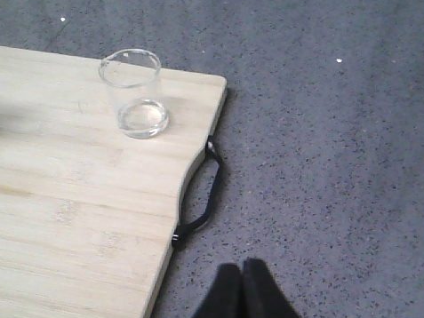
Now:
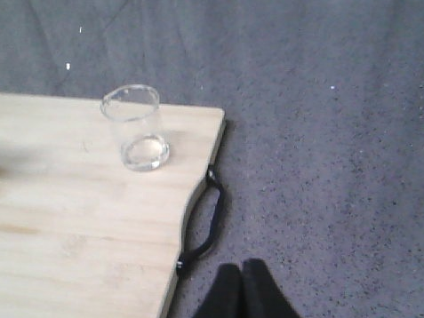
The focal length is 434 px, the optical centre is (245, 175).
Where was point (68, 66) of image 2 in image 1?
[62, 19]
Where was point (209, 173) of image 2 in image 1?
[208, 145]
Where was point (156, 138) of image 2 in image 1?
[155, 104]
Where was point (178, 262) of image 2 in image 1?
[173, 235]
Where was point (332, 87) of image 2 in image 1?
[339, 60]
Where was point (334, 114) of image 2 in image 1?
[339, 89]
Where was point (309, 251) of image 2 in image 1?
[305, 231]
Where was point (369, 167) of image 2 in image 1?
[370, 148]
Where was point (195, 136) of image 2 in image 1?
[195, 105]
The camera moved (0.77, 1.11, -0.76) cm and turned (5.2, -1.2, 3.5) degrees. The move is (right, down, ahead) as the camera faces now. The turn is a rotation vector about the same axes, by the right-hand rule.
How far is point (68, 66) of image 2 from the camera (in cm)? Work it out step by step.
In image 1: (62, 19)
Lens distortion: small
With the camera's turn undone = (62, 19) rotated by (-5.2, 1.2, -3.5) degrees = (70, 74)
Parallax in y = 74 − 66 = 8 px, too small to triangulate
Estimated depth ≈ 57.3 cm
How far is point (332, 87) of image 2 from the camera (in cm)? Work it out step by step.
In image 1: (339, 60)
Lens distortion: small
With the camera's turn undone = (339, 60) rotated by (-5.2, 1.2, -3.5) degrees = (341, 95)
Parallax in x = 341 − 332 = 9 px, too small to triangulate
Estimated depth ≈ 51.0 cm
